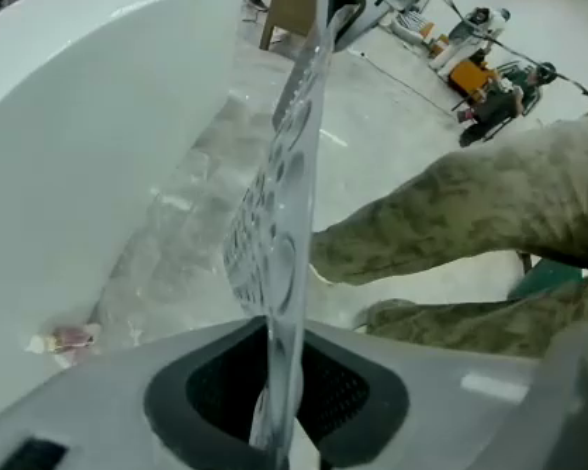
[request] 4 cm: is the spot at pixel (235,341) farther than that from the camera?
[reply] yes
[request] What is the distance between the camera and the spot at pixel (400,45) in centimetres? Number only.
[reply] 239.1
[request] Depth of the spot at pixel (263,49) from the viewer in centimetres? Number only.
[reply] 115.1
[request] Is the spot at pixel (211,179) further back in the scene than the spot at pixel (266,100)?
[reply] no
[request] what depth is the spot at pixel (390,175) at
[centimetres] Number only.
[reply] 111.6
[request] If I'm looking through this camera, how far away is the spot at pixel (229,127) in centimetres? Number only.
[reply] 84.7
[request] I'd like to know the distance between the spot at pixel (390,175) and the spot at pixel (229,127). [centimetres] Number only.
[reply] 88.0
